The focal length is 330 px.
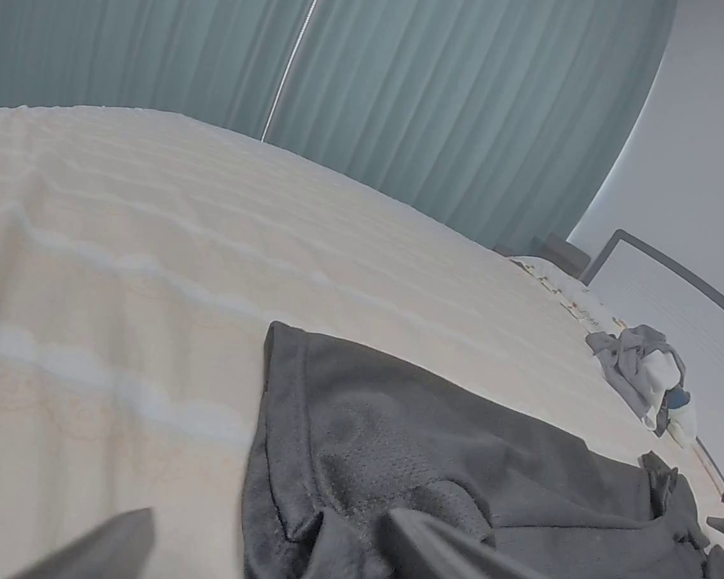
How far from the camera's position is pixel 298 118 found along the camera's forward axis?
58.29 inches

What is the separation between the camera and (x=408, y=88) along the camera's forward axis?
1.50 metres

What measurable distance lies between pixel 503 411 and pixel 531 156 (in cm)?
189.3

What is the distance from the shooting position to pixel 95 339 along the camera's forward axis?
0.318 feet

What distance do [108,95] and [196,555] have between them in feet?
6.61

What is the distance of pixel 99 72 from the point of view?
3.959 feet

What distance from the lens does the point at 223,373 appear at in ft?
0.39

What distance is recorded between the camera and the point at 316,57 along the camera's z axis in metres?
1.38

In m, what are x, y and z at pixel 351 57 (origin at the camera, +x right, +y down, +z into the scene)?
(0.006, -1.061, 1.407)

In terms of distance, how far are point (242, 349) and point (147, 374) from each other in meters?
0.05

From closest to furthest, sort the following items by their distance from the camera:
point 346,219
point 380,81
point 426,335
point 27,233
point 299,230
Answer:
point 27,233 < point 426,335 < point 299,230 < point 346,219 < point 380,81

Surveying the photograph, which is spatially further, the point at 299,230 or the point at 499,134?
the point at 499,134

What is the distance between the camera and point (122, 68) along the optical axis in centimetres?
122.4

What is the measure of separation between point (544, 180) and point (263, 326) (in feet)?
6.70

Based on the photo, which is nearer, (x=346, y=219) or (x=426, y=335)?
(x=426, y=335)

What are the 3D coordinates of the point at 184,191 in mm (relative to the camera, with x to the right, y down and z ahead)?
(-159, -98, 278)

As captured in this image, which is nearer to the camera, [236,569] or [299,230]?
[236,569]

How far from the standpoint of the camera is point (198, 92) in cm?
135.1

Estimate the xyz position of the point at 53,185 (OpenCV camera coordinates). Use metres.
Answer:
(-0.220, -0.092, 0.178)

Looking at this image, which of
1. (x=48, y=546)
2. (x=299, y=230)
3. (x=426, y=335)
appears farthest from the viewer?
(x=299, y=230)

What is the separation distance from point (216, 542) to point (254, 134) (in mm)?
1693

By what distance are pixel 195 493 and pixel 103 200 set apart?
0.22m

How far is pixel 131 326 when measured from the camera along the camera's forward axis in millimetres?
113
